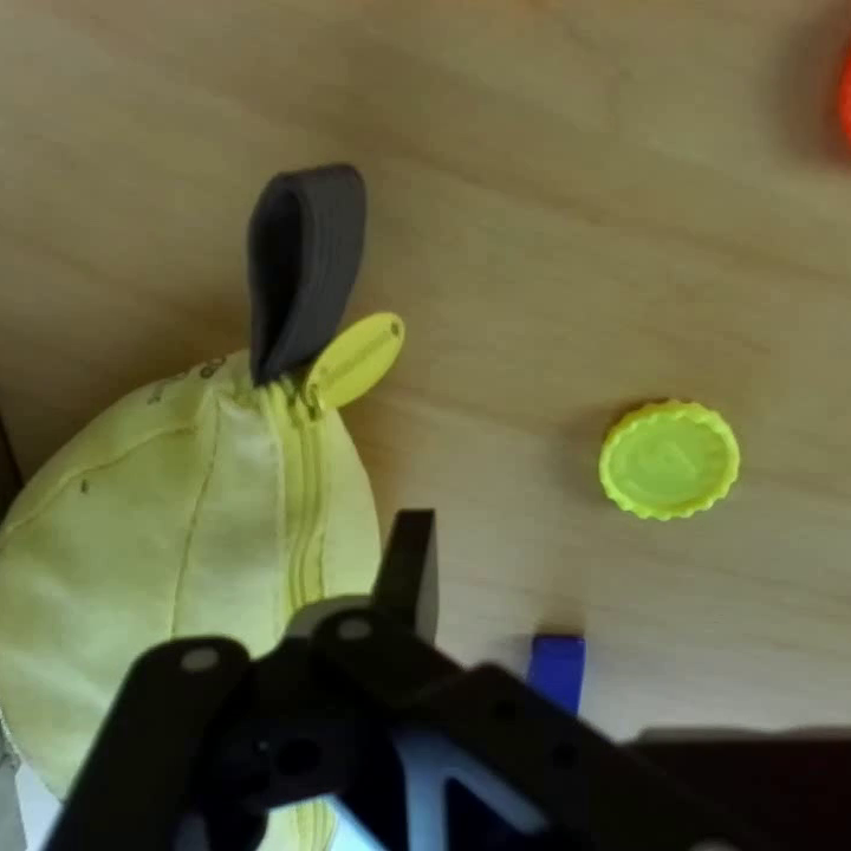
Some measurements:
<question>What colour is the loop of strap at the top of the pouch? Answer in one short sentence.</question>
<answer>The strap loop is dark grey.</answer>
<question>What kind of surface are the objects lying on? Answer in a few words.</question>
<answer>A light wood-grain surface</answer>
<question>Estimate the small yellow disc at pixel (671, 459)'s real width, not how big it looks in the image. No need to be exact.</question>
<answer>32 mm</answer>
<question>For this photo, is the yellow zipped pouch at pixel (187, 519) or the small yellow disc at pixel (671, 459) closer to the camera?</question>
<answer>the yellow zipped pouch</answer>
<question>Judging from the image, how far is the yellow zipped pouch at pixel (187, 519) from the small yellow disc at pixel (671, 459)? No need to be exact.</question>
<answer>106 mm</answer>
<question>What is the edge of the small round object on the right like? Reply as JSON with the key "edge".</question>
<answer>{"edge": "scalloped"}</answer>
